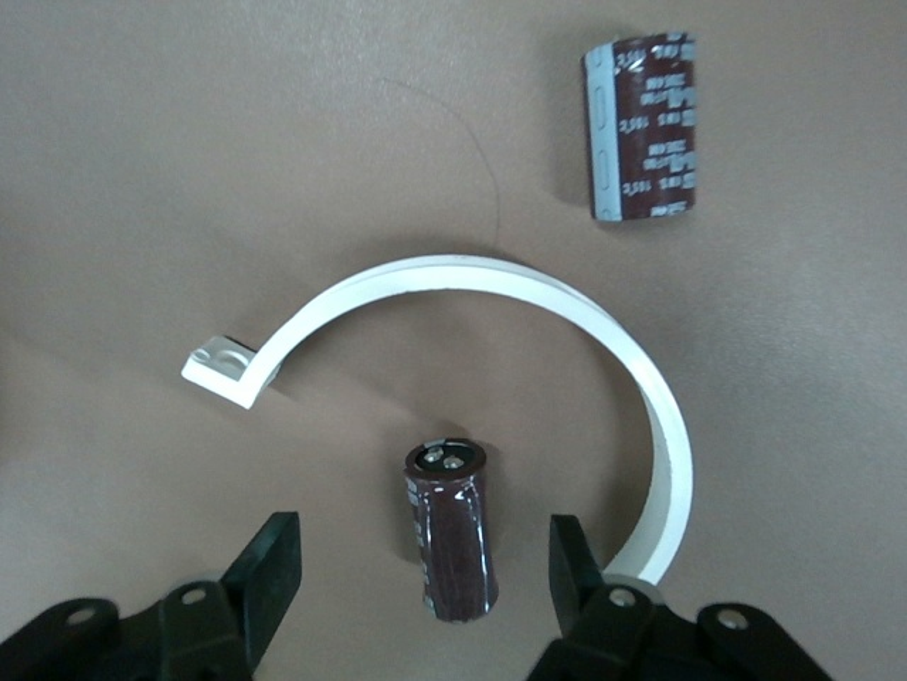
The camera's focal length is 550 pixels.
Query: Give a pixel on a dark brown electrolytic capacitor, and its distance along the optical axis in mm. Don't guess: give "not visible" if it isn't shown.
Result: (454, 528), 188 mm
